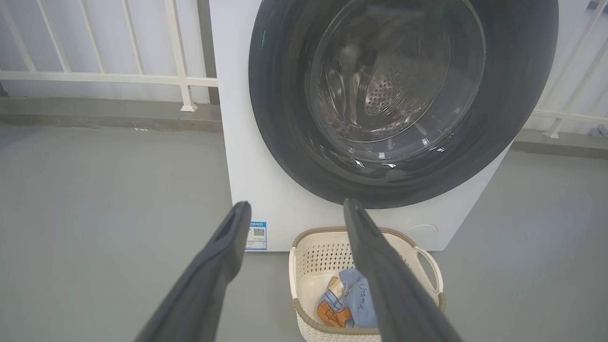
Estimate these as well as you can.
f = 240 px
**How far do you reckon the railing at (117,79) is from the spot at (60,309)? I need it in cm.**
I get 98 cm.

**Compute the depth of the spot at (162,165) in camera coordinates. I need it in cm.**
90 cm from the camera.

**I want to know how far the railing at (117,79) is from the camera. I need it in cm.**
Looks like 104 cm.

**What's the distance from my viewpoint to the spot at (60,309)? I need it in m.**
The depth is 0.46 m.

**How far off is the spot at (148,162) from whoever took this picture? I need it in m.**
Depth: 0.91 m.

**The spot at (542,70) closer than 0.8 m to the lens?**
yes

